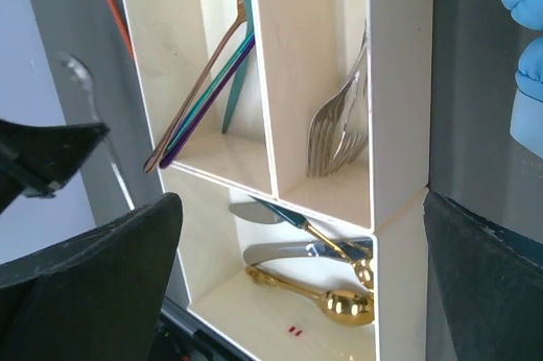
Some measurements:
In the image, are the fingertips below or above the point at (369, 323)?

The fingertips appear above the point at (369, 323) in the image.

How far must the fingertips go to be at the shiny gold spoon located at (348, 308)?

Looks like 8.9 inches.

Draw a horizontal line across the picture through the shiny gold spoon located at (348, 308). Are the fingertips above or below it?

The fingertips appear above the shiny gold spoon located at (348, 308) in the picture.

